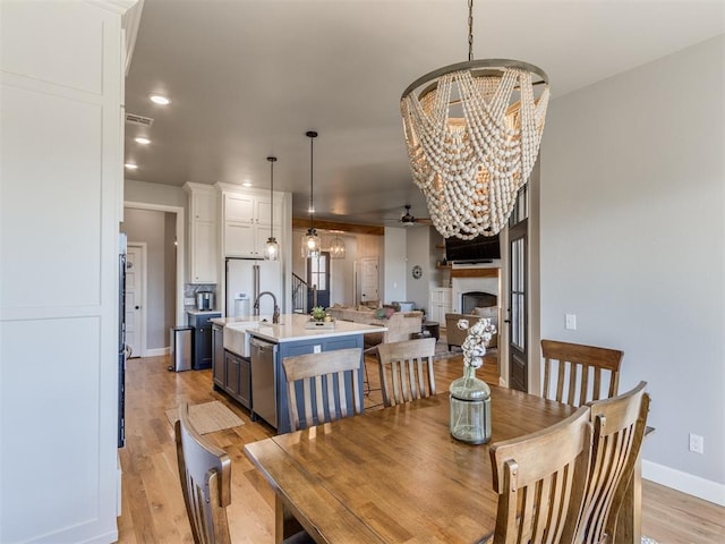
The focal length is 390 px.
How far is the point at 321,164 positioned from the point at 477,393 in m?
4.23

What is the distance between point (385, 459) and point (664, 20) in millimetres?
2891

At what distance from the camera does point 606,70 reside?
2.85 metres

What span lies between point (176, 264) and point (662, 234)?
6.88 metres

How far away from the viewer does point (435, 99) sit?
1.45 metres

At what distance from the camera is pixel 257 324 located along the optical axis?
14.1ft

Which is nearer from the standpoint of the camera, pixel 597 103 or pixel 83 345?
pixel 83 345

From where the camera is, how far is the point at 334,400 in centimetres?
199

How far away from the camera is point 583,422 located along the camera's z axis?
101cm

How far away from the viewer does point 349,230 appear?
10.4 meters

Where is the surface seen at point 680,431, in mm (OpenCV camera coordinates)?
(2133, 1069, 2602)

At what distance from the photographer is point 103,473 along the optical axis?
202cm

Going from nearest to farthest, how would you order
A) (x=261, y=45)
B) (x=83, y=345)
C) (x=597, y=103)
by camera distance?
(x=83, y=345) → (x=261, y=45) → (x=597, y=103)

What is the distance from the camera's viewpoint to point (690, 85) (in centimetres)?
258

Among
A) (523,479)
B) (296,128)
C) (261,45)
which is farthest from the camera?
(296,128)

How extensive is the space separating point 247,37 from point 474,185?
6.30ft

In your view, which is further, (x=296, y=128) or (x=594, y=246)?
(x=296, y=128)

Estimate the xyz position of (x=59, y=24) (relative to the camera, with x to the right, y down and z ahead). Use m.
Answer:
(-1.48, -1.21, 1.90)

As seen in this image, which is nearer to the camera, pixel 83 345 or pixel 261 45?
pixel 83 345

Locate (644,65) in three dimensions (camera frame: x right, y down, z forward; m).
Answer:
(2.01, -1.48, 2.77)

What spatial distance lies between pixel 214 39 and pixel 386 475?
2653mm

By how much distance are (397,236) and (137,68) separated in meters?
9.17

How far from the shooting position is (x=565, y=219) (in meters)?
3.26
